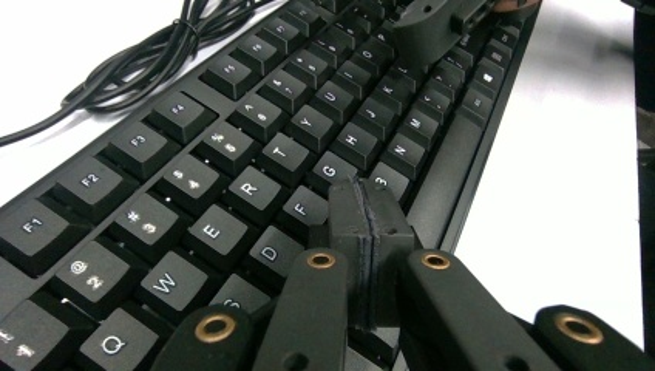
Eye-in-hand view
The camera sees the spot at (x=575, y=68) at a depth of 235 millimetres.
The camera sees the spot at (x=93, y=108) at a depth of 134 millimetres.
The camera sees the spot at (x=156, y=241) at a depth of 99 millimetres.
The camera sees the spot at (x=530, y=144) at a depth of 186 millimetres.
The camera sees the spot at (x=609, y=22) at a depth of 282 millimetres.
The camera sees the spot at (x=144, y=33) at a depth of 170 millimetres.
